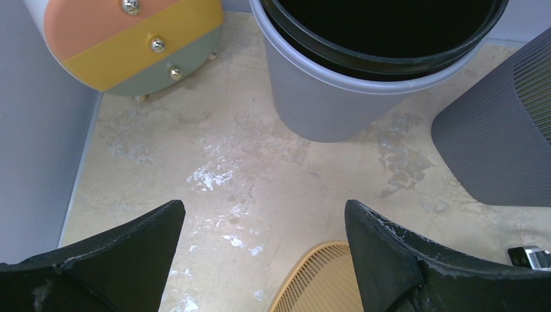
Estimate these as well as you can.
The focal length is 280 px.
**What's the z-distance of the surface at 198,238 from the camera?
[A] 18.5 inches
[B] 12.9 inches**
A

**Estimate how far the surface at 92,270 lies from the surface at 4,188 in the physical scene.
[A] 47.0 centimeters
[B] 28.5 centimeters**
A

